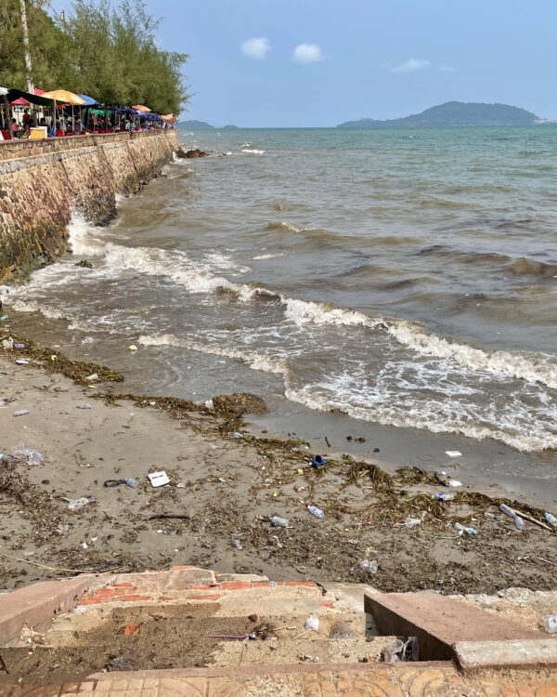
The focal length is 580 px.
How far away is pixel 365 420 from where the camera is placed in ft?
24.0

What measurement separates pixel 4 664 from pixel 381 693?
66.6 inches

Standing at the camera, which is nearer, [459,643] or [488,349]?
[459,643]

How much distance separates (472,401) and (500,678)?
5709 mm

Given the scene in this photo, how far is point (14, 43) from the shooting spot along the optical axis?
77.9ft

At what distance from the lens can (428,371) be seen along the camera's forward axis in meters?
8.84

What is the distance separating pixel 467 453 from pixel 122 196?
26.6 meters

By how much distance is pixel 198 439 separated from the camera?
266 inches

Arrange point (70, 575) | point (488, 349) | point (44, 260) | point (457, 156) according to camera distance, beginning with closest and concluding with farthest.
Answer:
point (70, 575)
point (488, 349)
point (44, 260)
point (457, 156)

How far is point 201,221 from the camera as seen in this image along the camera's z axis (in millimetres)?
23469

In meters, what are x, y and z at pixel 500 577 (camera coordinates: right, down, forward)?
(1.75, 1.81, 4.58)

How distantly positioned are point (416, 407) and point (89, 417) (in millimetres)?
4149

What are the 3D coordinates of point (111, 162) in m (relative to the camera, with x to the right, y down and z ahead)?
(-8.35, -9.33, 29.08)

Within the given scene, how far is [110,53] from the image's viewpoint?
46.9 meters

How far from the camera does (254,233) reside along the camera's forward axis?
21266 millimetres

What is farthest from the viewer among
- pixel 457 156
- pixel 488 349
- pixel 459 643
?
pixel 457 156

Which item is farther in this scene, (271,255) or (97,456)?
(271,255)

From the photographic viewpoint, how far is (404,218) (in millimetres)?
24312

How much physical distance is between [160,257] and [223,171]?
3335 cm

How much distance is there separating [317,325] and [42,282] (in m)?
7.11

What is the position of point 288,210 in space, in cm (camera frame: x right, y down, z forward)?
(44, -629, 2647)

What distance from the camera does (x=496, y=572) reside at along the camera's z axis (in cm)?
464

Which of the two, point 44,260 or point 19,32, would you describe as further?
point 19,32
